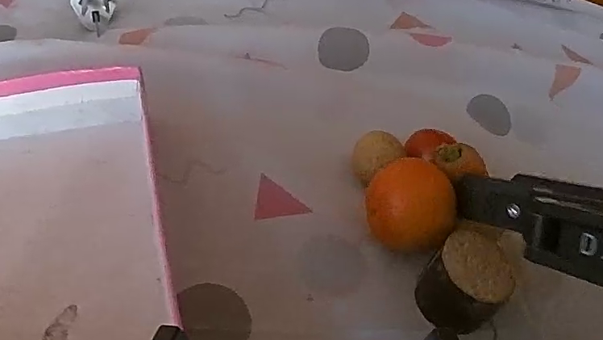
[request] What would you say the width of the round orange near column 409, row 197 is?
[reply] Approx. 3.6 cm.
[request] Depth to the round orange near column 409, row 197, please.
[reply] Approx. 18.6 cm.
